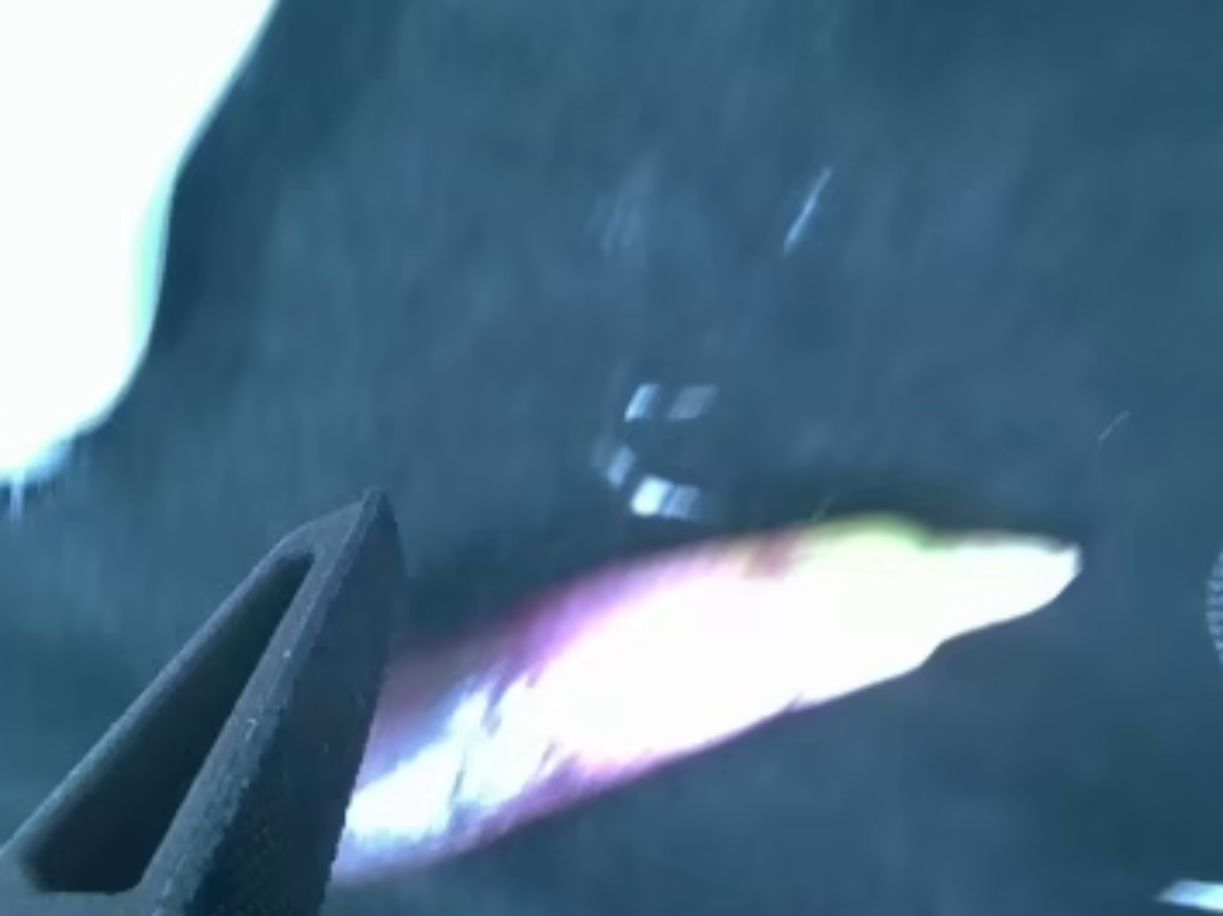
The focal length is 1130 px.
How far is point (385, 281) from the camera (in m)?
0.203
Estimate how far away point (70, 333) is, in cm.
19.9
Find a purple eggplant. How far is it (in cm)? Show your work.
Location: (658, 661)
Edge pixels: (646, 558), (719, 741)
Size in pixels = sqrt((719 - 646)**2 + (741 - 558)**2) = 197 px
True size ~ 3.5 cm
Depth = focal length * true size / size in pixels = 1130 * 3.5 / 197 = 20.1 cm
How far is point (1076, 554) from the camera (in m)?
0.191
